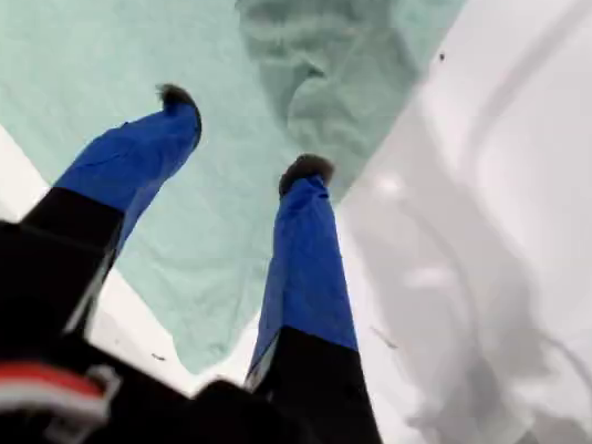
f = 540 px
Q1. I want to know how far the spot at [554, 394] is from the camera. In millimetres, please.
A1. I'd estimate 264 millimetres.

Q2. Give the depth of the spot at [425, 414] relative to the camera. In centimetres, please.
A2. It's roughly 30.3 centimetres from the lens.

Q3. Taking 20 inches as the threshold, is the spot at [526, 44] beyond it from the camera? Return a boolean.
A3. false

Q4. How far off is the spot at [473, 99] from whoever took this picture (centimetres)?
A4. Somewhere near 22.0 centimetres.

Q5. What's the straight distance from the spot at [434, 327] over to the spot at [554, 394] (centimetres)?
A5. ~6.2 centimetres

